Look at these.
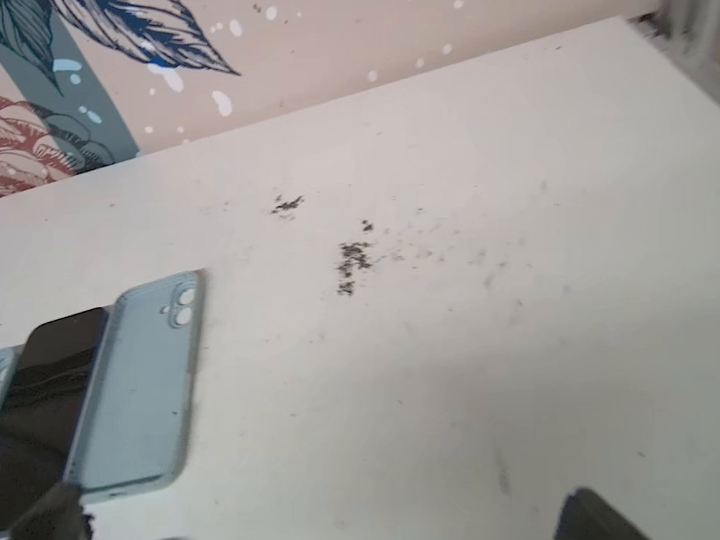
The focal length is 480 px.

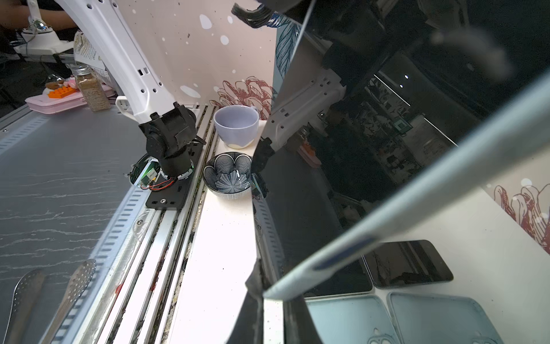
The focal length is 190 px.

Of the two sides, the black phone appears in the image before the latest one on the left.
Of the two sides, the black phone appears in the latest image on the right.
